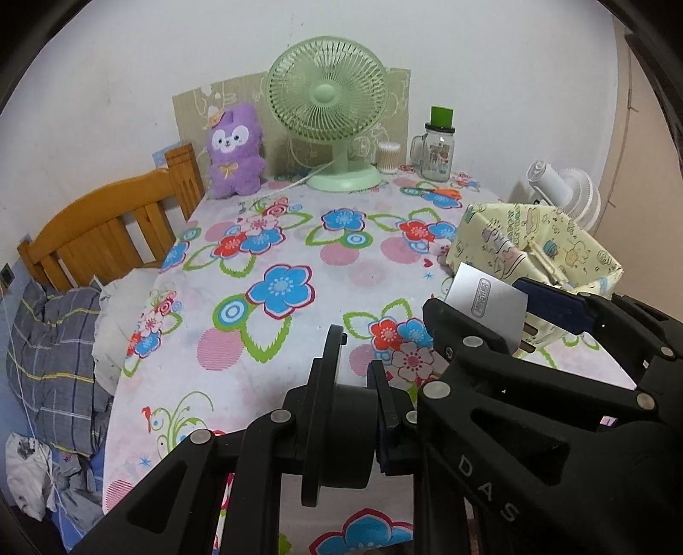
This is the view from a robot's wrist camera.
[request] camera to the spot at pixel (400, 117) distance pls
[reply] 22.0 inches or so.
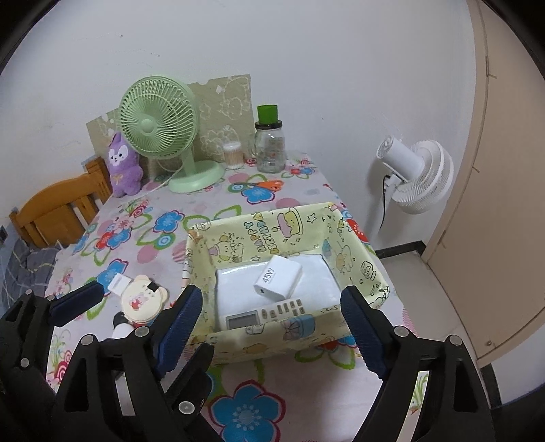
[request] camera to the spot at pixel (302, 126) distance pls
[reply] 24.5 inches or so.
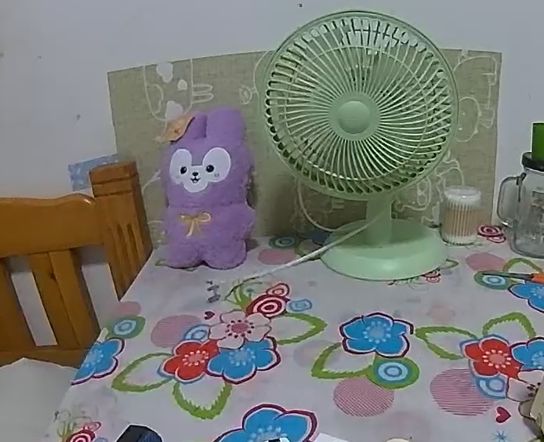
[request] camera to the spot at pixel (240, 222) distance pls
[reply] 26.1 inches or so.
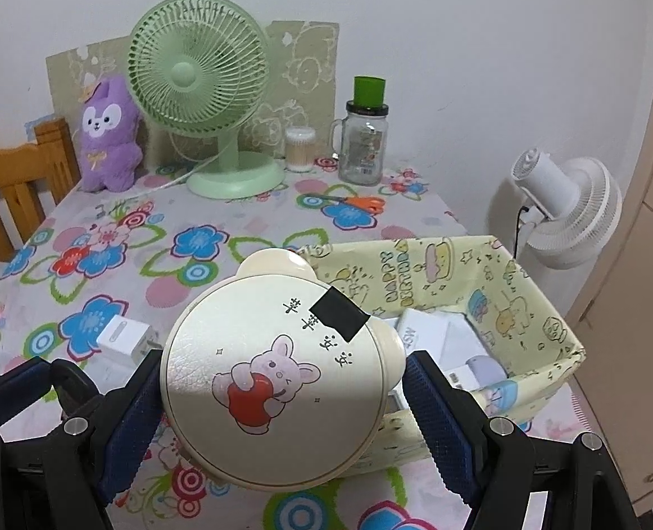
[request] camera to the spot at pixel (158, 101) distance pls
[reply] 15.7 inches or so.
